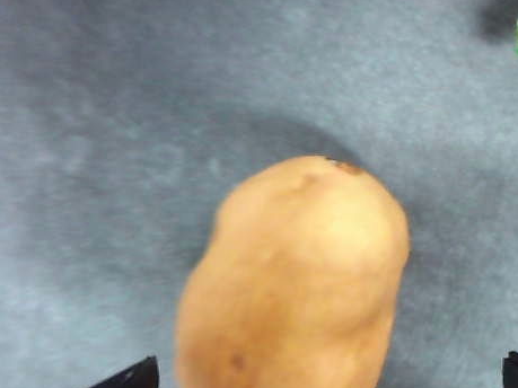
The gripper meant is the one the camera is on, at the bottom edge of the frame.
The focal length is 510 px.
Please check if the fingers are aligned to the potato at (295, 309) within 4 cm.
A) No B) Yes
B)
